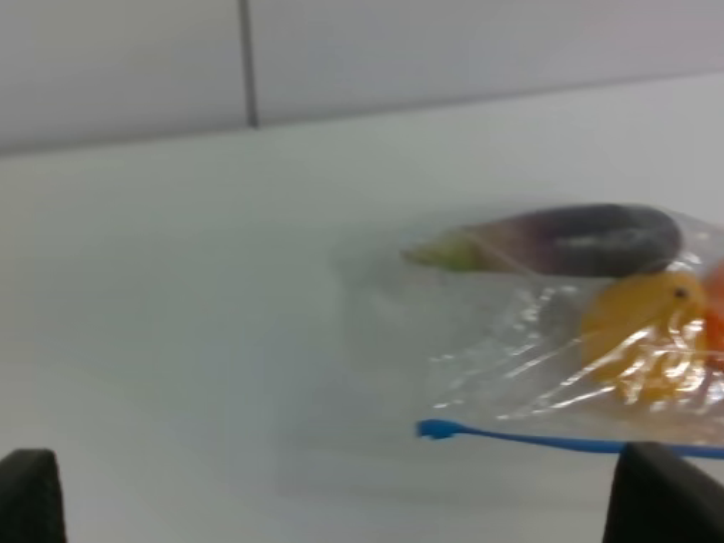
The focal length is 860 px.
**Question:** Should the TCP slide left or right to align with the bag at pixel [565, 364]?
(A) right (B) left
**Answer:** (A)

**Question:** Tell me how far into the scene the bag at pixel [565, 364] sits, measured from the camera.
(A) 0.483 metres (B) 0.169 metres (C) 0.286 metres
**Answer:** (A)

